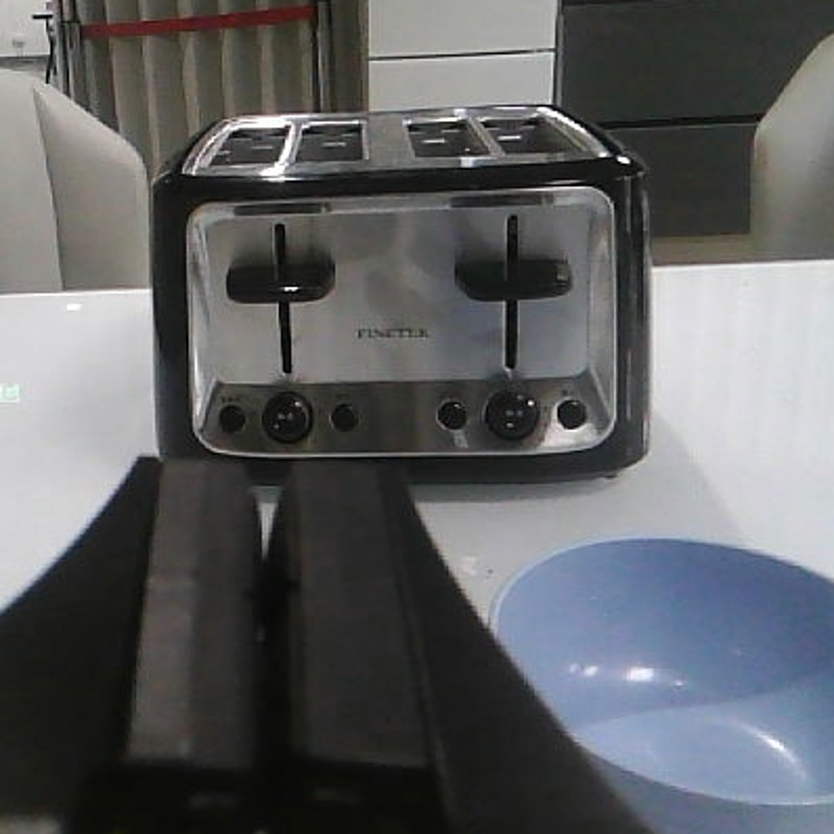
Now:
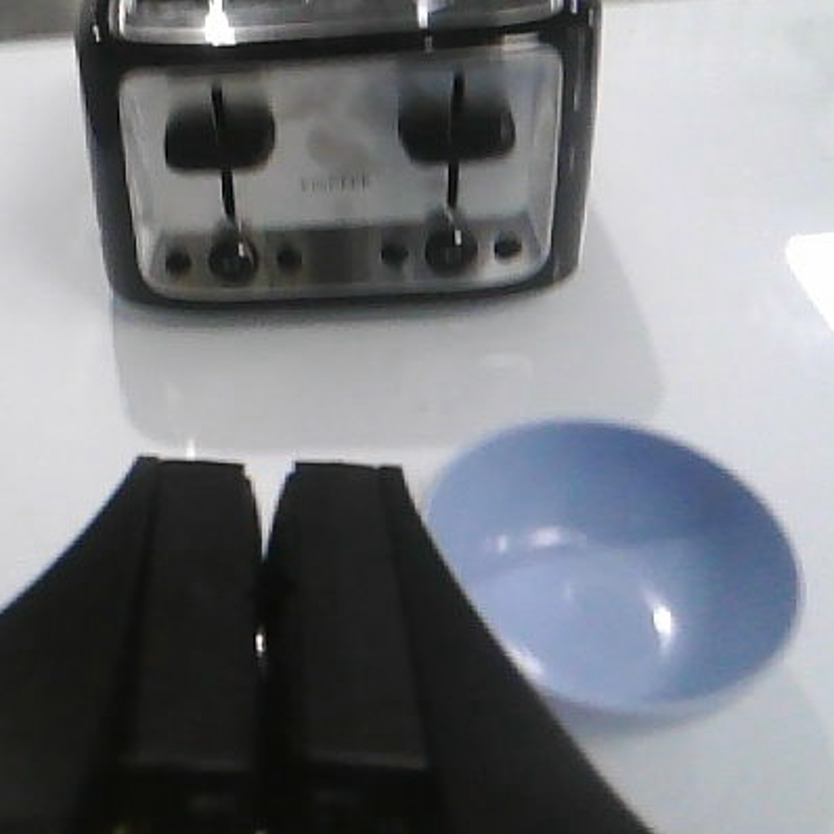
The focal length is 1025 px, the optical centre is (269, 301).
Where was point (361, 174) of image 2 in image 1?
[418, 325]
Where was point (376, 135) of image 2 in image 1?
[433, 281]
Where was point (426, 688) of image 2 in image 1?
on the gripper
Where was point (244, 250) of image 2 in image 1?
[299, 404]
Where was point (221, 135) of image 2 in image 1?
[281, 271]
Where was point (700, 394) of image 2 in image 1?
hidden
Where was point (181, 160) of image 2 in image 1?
[241, 295]
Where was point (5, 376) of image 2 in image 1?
[41, 529]
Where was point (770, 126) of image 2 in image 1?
out of view
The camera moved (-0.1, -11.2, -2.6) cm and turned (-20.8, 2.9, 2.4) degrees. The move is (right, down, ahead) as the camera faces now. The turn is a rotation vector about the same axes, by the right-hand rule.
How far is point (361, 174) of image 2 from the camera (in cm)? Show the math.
Match in image 1: (418, 325)
Lens distortion: small
With the camera's turn undone = (418, 325) rotated by (20.8, -2.9, -2.4) degrees = (365, -66)
Shift in y = -66 - 174 = -240 px
Pixels from centre = -66 - 301 = -367 px
Depth = (focal length · move down - pixels from centre · move ahead) / shift = (1025 · (-11.2) - (-367) · (-2.6)) / (-240) = (-11480 - 954.2) / (-240) = -12434.2 / (-240) = 51.8 cm
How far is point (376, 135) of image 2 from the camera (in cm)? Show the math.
Match in image 1: (433, 281)
Lens distortion: small
With the camera's turn undone = (433, 281) rotated by (20.8, -2.9, -2.4) degrees = (381, -116)
Shift in y = -116 - 135 = -251 px
Pixels from centre = -116 - 301 = -417 px
Depth = (focal length · move down - pixels from centre · move ahead) / shift = (1025 · (-11.2) - (-417) · (-2.6)) / (-251) = (-11480 - 1084.2) / (-251) = -12564.2 / (-251) = 50.1 cm
